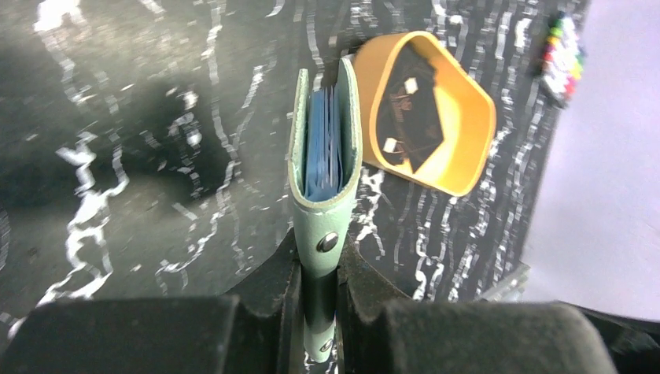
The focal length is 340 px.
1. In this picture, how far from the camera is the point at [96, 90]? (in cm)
16.1 cm
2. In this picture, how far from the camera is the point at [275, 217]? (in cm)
25.2 cm
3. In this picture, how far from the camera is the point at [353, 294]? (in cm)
7.4 cm
